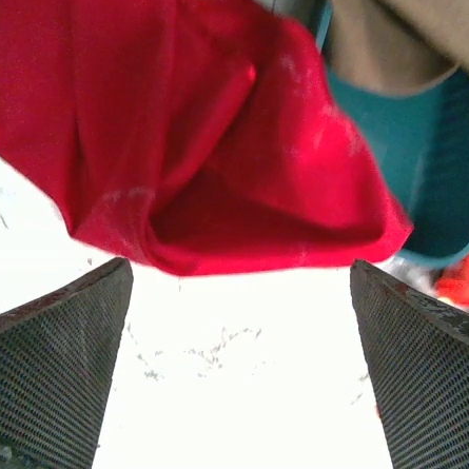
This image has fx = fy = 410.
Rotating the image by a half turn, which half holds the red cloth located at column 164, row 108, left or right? right
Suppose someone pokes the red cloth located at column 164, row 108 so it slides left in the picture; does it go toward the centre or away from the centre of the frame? away from the centre
